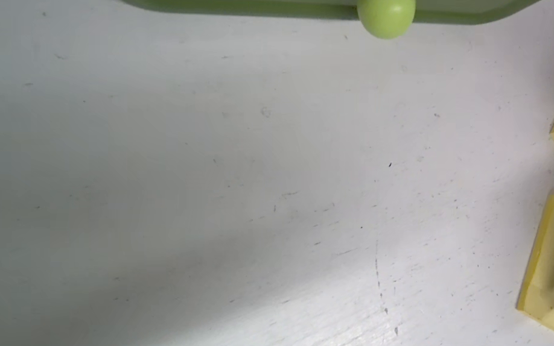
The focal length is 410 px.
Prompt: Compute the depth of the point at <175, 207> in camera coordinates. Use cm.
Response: 17.4cm, roughly.

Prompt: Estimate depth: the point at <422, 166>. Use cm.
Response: 20.7cm.

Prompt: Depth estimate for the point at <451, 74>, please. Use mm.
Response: Somewhere near 219mm.

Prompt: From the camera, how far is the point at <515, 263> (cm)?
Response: 22.0cm or so.

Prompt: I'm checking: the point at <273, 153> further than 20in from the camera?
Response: No.

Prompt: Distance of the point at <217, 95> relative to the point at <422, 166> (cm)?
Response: Just about 10.4cm.

